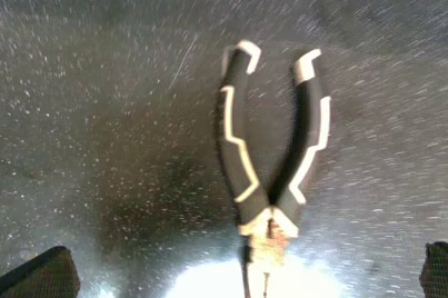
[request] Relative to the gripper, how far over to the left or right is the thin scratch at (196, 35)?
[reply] 32 mm to the left.
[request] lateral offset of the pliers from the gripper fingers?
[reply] 9 mm to the right.
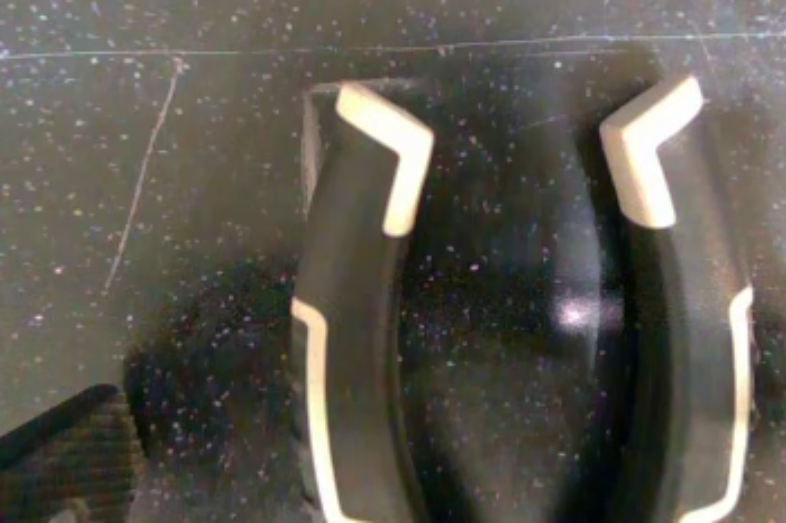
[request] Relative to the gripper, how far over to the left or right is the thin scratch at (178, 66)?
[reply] 39 mm to the left.
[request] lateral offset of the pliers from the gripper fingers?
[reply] 26 mm to the right.
